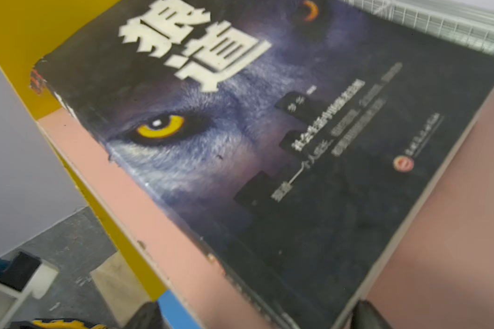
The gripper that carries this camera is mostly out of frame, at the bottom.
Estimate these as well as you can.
| sideways offset of the dark book at 285,114 from fingertips | 1.5 cm right |
| forward gap from the jaw tips along the gripper's axis to the dark book at 285,114 | 6.3 cm |
| the dark book at 285,114 vertical displacement from fingertip boresight, wrist camera | 3.7 cm up |
